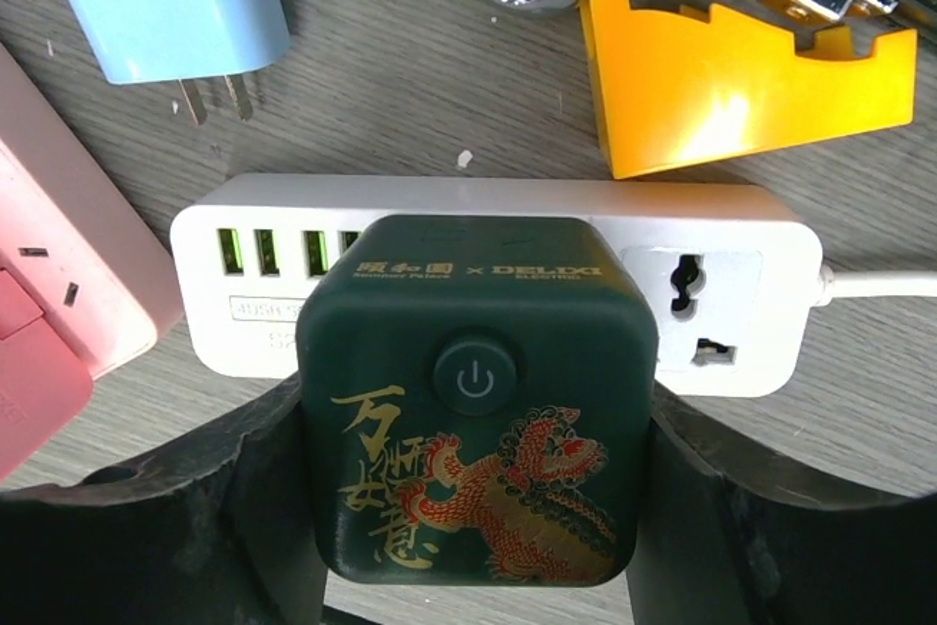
Scanning the photo from top to bottom, which of the white power strip at (725, 290) or the dark green cube plug at (474, 425) would you reach last? the dark green cube plug
To line the white power strip at (725, 290) up vertically with the dark green cube plug at (474, 425) in the picture, must the white power strip at (725, 290) slide to the left? yes
Would tapping the light blue charger at (168, 9) from the left move it closer to the middle of the image? yes
Dragging the light blue charger at (168, 9) to the right in the image: toward the centre or away from the centre? toward the centre
If image x increased to the left instead, would the x of the dark green cube plug at (474, 425) minus the x of the white power strip at (725, 290) be negative or positive? positive
If a fog effect that thickens with distance were added to this image, which of the dark green cube plug at (474, 425) or the white power strip at (725, 290) would stay more clearly visible? the dark green cube plug
